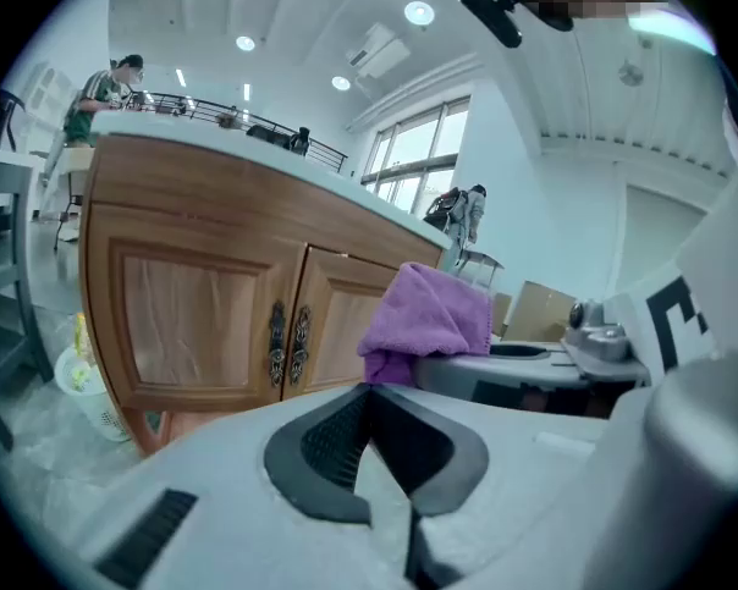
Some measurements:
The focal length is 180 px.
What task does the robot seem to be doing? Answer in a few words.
Handling a purple cloth
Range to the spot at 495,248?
200.4 centimeters
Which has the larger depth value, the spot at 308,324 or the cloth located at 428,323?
the spot at 308,324
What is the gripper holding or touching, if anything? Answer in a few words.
A purple cloth
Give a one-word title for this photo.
Robotics
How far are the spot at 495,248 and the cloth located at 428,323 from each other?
251.2 centimeters
